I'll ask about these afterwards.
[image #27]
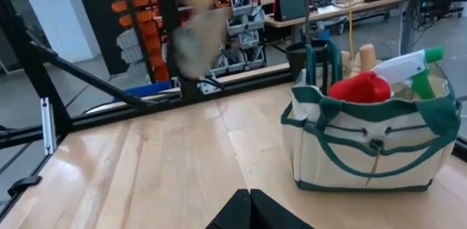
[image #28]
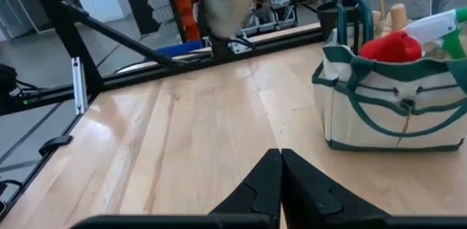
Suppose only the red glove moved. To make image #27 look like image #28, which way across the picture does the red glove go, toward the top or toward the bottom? Toward the top
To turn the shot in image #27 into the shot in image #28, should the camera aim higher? No
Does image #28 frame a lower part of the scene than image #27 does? Yes
